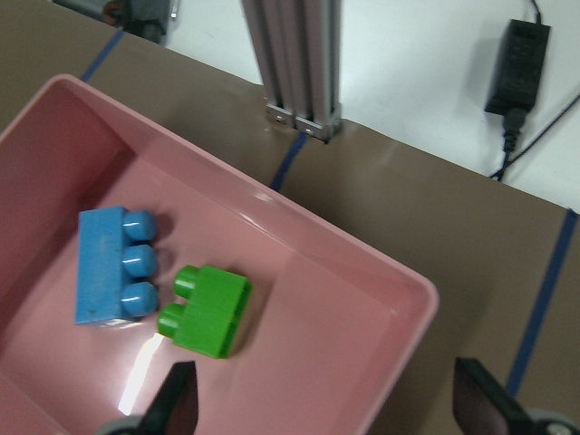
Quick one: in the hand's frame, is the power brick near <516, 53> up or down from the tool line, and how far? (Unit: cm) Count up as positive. 20
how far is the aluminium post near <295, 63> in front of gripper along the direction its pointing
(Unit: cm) 16
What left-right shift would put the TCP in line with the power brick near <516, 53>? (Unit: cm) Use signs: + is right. 22
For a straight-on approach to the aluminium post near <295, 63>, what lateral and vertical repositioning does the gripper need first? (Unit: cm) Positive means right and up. (-1, 15)
